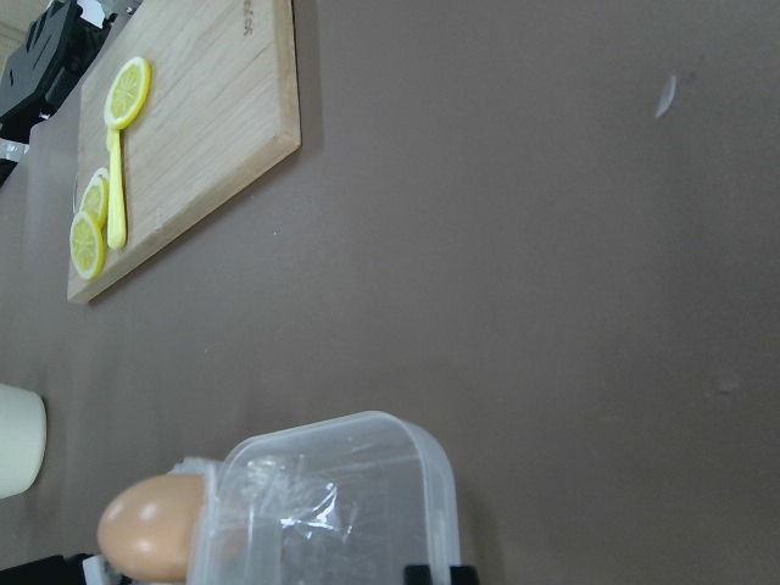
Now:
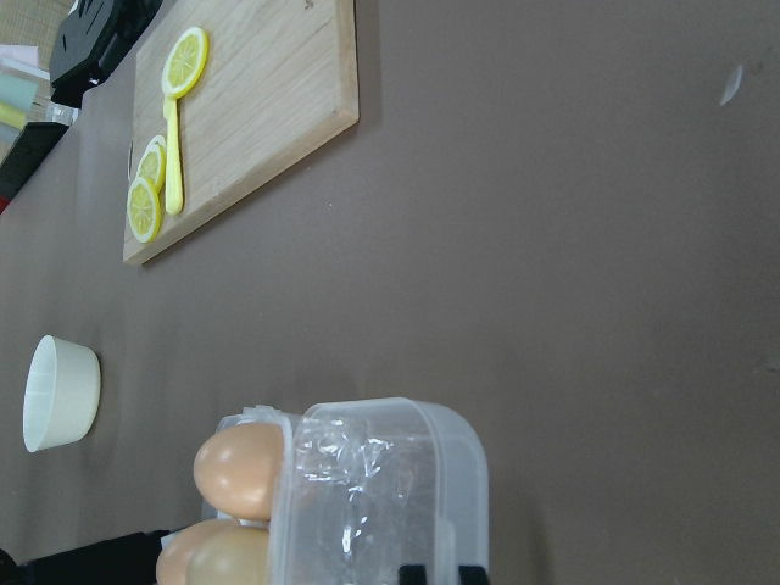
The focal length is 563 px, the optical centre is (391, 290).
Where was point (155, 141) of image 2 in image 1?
[98, 174]
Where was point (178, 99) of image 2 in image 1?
[121, 130]
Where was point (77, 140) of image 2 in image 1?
[25, 176]
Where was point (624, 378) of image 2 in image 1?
[574, 406]
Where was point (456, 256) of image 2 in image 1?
[400, 282]
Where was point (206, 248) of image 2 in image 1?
[152, 282]
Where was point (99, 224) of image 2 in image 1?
[46, 262]
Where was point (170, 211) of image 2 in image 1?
[112, 246]
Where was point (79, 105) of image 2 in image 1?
[28, 141]
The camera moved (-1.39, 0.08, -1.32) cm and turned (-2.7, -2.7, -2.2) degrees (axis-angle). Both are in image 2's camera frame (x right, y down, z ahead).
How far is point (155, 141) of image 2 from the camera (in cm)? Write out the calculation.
Match in image 1: (98, 174)
Lens distortion: small
With the camera's turn undone = (98, 174) rotated by (2.7, 2.7, 2.2) degrees = (133, 138)
Parallax in x = 133 - 155 = -22 px
Pixels from centre = 133 - 391 = -258 px
Depth = (focal length * move right - pixels from centre * move ahead) / parallax = (563 * (-1.39) - (-258) * (-1.32)) / (-22) = (-782.57 - 340.56) / (-22) = -1123.13 / (-22) = 51.1 cm
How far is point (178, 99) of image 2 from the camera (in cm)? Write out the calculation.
Match in image 1: (121, 130)
Lens distortion: small
With the camera's turn undone = (121, 130) rotated by (2.7, 2.7, 2.2) degrees = (156, 95)
Parallax in x = 156 - 178 = -22 px
Pixels from centre = 156 - 391 = -235 px
Depth = (focal length * move right - pixels from centre * move ahead) / parallax = (563 * (-1.39) - (-235) * (-1.32)) / (-22) = (-782.57 - 310.2) / (-22) = -1092.77 / (-22) = 49.7 cm
